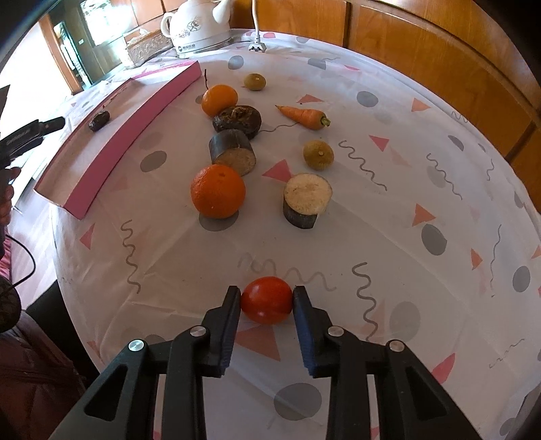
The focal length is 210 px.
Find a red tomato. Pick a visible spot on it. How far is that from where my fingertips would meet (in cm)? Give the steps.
Where the fingertips would meet: at (267, 293), depth ≈ 12.9 cm
Red tomato: at (266, 300), depth ≈ 10.9 cm
Ahead = object depth − fingertip depth = 10.9 − 12.9 = -2.0 cm
Right of the fingertips ≈ -0.1 cm
Down from the fingertips ≈ -0.2 cm
Total distance = √(ahead² + right² + down²) = √((-2.0)² + (-0.1)² + (-0.2)²) = 2.0 cm
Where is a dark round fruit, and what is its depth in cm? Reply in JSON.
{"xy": [237, 121], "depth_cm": 17.2}
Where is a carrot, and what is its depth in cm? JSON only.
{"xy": [303, 117], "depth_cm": 18.7}
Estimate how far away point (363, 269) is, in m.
0.14
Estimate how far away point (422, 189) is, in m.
0.16
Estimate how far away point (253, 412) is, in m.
0.10
